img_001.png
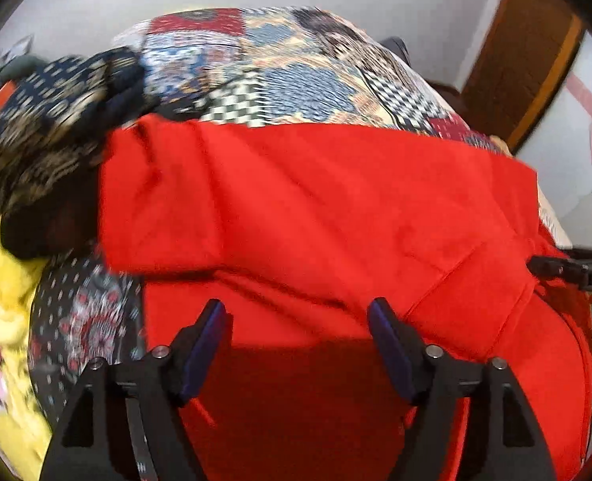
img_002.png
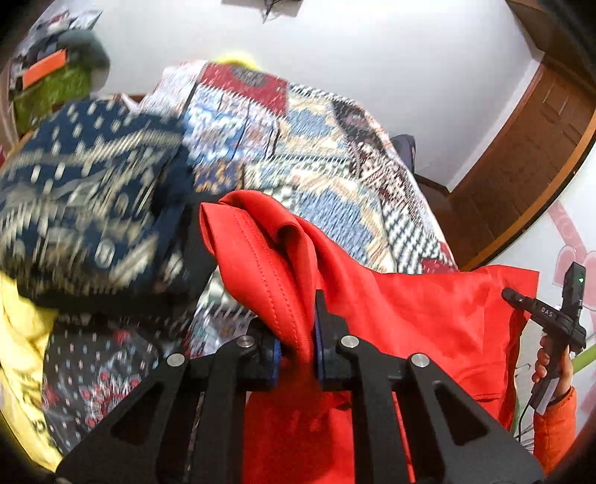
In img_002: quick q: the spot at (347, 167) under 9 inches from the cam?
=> no
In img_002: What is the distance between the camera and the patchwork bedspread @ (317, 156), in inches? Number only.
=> 18.5
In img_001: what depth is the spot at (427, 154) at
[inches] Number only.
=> 8.3
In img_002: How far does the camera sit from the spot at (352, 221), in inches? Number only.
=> 13.2
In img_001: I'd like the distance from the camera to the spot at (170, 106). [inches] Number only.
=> 8.6
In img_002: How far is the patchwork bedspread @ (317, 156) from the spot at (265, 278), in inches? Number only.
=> 16.8
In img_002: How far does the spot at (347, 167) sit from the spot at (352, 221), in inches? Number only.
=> 7.3
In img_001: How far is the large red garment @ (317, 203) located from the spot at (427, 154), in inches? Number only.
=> 5.6
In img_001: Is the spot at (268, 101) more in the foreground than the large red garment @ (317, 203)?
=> no
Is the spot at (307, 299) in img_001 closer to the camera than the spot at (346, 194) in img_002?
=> yes
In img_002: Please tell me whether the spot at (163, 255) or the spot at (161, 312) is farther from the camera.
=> spot at (161, 312)
